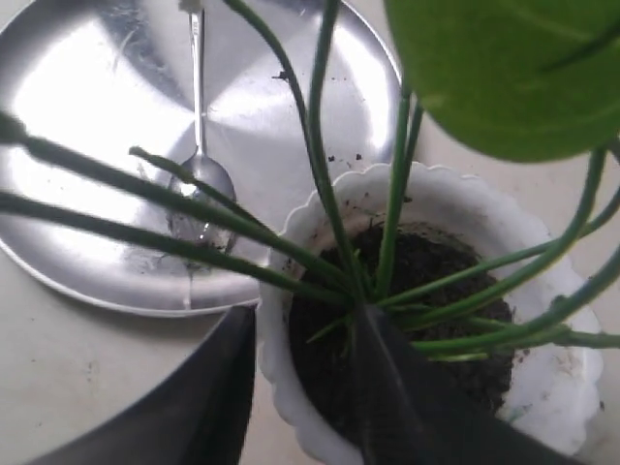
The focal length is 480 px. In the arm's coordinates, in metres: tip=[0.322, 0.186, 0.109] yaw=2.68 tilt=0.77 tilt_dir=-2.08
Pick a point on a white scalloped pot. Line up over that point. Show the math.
White scalloped pot: pixel (455, 184)
Going straight down, the gripper lands at: (296, 362)
Gap right in the picture: about 0.064 m
Gap up in the picture: about 0.071 m
Picture right, in the arm's axes = (cos(yaw), sin(yaw)) = (cos(2.68), sin(2.68)) = (-0.895, 0.445)
Picture up, in the arm's axes = (-sin(yaw), cos(yaw)) = (-0.445, -0.895)
Move = gap right * picture right + gap up * picture up = 0.064 * (-0.895, 0.445) + 0.071 * (-0.445, -0.895) = (-0.089, -0.035) m
Goal = tip + move = (0.322, 0.186) + (-0.089, -0.035) = (0.233, 0.151) m
Length of the move = sqrt((-0.089)^2 + (-0.035)^2) = 0.096 m
Already lined up (within 0.02 m)? 0.096 >= 0.02, so no
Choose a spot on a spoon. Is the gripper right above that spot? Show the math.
Spoon: pixel (199, 126)
Going straight down, the gripper lands at: (296, 362)
Gap right in the picture: about -0.060 m
Gap up in the picture: about 0.149 m
Picture right, in the arm's axes = (cos(yaw), sin(yaw)) = (cos(2.68), sin(2.68)) = (-0.895, 0.445)
Picture up, in the arm's axes = (-sin(yaw), cos(yaw)) = (-0.445, -0.895)
Move = gap right * picture right + gap up * picture up = -0.060 * (-0.895, 0.445) + 0.149 * (-0.445, -0.895) = (-0.013, -0.160) m
Goal = tip + move = (0.322, 0.186) + (-0.013, -0.160) = (0.309, 0.026) m
Length of the move = sqrt((-0.013)^2 + (-0.160)^2) = 0.161 m
Lined up (within 0.02 m)? 0.161 >= 0.02, so no
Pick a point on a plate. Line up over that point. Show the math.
Plate: pixel (77, 116)
Going straight down, the gripper lands at: (296, 362)
Gap right in the picture: about -0.132 m
Gap up in the picture: about 0.150 m
Picture right, in the arm's axes = (cos(yaw), sin(yaw)) = (cos(2.68), sin(2.68)) = (-0.895, 0.445)
Picture up, in the arm's axes = (-sin(yaw), cos(yaw)) = (-0.445, -0.895)
Move = gap right * picture right + gap up * picture up = -0.132 * (-0.895, 0.445) + 0.150 * (-0.445, -0.895) = (0.051, -0.193) m
Goal = tip + move = (0.322, 0.186) + (0.051, -0.193) = (0.373, -0.007) m
Length of the move = sqrt(0.051^2 + (-0.193)^2) = 0.200 m
Already lined up (within 0.02 m)? 0.200 >= 0.02, so no
